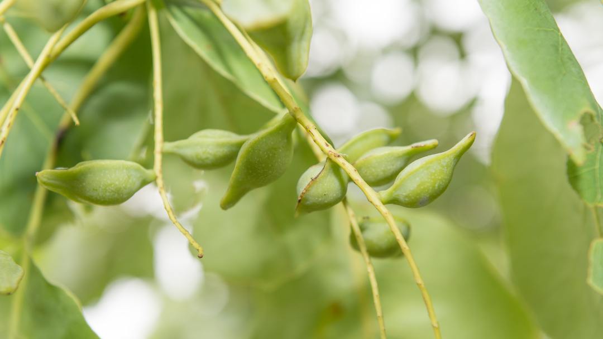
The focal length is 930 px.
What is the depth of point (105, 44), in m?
0.245
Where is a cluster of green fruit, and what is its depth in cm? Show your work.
Pixel: (272, 165)
Opposite edges: (37, 174), (450, 174)
Size in the image = 450 − 37 = 413 px
Real size ≈ 7.9 cm
Depth = focal length × real size / size in the image = 930 × 7.9 / 413 = 17.8 cm
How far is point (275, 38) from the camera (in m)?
0.159
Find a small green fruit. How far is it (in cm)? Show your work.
Pixel: (97, 180)
Opposite edges: (39, 182), (153, 179)
Size in the image = √((153 − 39)² + (182 − 179)²) = 114 px
Real size ≈ 2.2 cm
Depth = focal length × real size / size in the image = 930 × 2.2 / 114 = 17.9 cm
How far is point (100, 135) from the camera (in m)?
0.242
